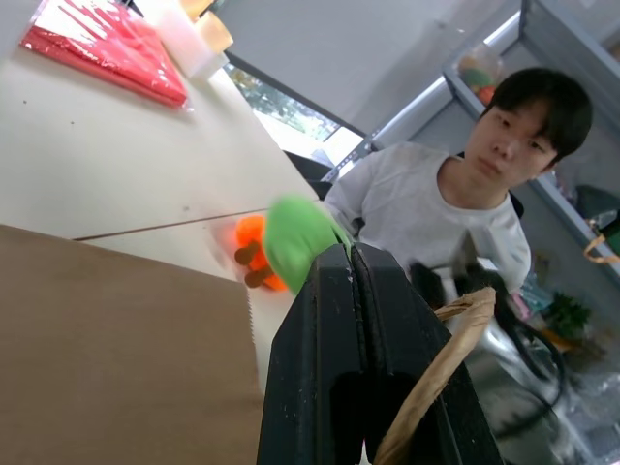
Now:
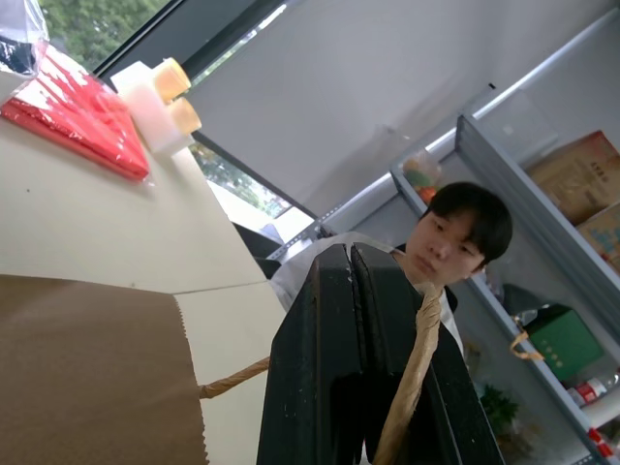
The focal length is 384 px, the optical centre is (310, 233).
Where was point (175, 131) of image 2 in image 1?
[207, 50]
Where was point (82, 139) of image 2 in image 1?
[115, 67]
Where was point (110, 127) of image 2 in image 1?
[141, 53]
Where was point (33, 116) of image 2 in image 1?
[62, 47]
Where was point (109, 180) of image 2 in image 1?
[149, 109]
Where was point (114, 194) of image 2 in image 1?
[156, 122]
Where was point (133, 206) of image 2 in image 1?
[176, 133]
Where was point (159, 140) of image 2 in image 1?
[193, 63]
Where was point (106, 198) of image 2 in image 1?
[148, 126]
